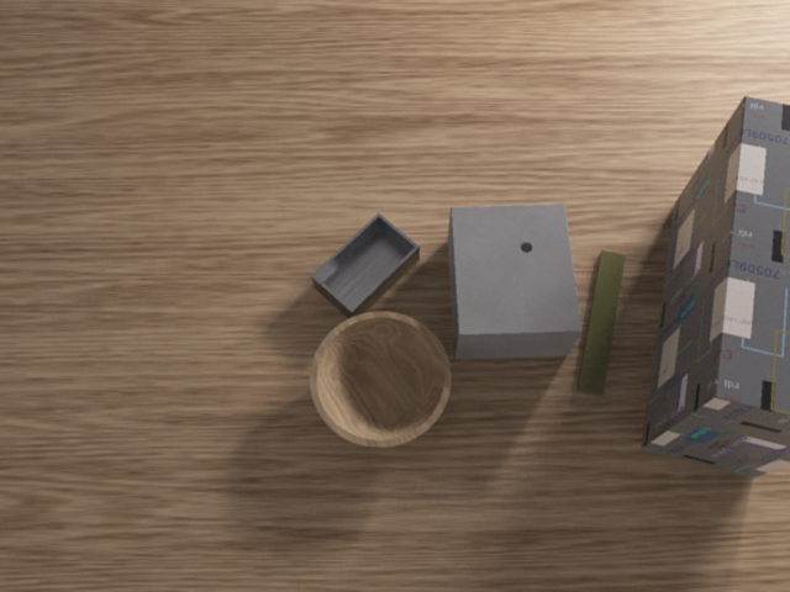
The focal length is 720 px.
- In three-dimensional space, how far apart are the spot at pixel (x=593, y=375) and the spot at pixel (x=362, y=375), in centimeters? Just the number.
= 17.1
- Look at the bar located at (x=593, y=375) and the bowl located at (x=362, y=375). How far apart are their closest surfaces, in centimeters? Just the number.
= 9.8
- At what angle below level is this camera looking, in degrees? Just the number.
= 66
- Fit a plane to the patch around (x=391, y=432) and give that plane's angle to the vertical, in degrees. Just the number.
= 33
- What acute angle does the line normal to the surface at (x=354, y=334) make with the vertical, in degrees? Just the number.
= 58
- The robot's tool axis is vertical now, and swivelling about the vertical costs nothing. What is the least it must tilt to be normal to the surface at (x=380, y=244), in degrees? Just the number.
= 0
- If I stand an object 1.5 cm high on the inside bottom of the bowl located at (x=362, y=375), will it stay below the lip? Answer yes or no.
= yes
